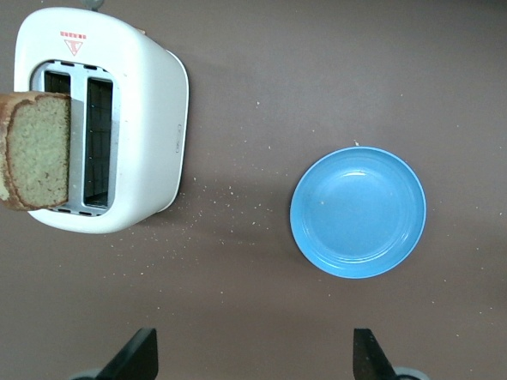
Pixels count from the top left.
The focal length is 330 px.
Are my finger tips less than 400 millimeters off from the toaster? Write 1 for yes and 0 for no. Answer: 1
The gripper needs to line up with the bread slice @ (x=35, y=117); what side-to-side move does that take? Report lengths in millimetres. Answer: 201 millimeters left
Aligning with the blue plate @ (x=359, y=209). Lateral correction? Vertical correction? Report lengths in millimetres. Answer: 133 millimeters right, 32 millimeters up
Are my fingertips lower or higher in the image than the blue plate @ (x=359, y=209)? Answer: lower
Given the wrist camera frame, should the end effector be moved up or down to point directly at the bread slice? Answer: up
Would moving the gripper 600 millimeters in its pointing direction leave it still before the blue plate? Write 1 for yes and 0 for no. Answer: 0
